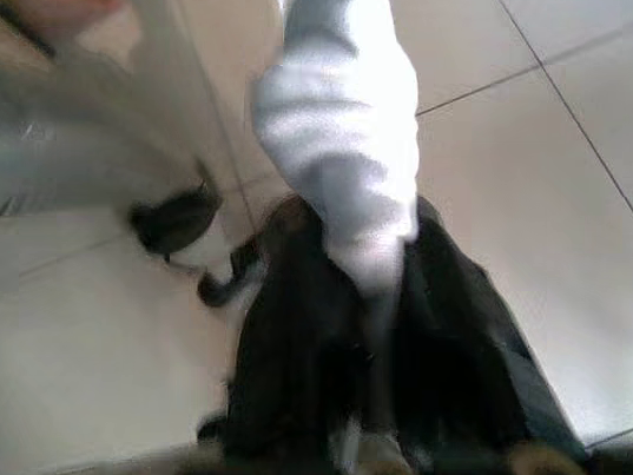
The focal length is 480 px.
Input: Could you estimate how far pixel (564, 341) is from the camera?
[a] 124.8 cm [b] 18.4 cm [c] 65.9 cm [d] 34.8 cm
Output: [c]
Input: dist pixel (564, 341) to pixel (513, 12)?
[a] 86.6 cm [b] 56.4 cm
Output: [b]
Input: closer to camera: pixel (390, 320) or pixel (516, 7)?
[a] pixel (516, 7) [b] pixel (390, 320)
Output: [b]
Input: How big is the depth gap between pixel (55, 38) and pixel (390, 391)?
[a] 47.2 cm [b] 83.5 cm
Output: [b]
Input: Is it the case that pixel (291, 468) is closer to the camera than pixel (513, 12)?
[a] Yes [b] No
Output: [a]
